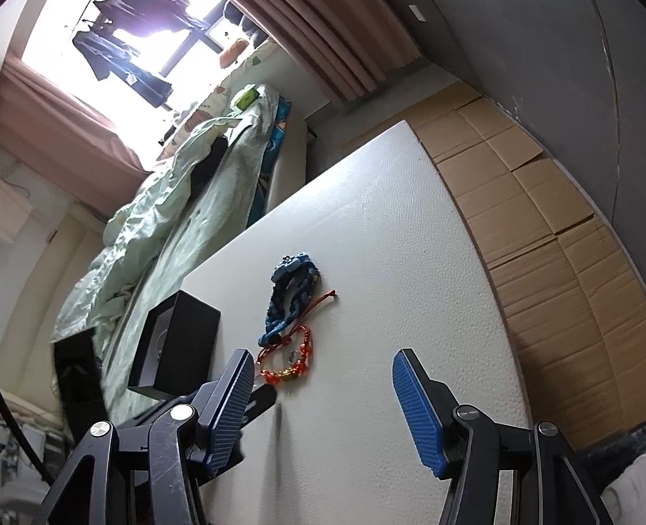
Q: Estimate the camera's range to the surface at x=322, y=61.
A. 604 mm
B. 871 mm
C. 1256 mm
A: C
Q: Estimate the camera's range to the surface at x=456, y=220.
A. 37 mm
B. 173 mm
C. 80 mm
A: B
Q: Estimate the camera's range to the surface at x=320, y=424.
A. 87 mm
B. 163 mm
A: B
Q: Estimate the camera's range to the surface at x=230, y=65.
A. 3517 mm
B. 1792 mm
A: B
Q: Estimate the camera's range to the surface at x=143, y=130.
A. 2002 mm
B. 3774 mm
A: A
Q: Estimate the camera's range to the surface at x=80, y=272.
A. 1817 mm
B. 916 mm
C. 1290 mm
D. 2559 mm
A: A
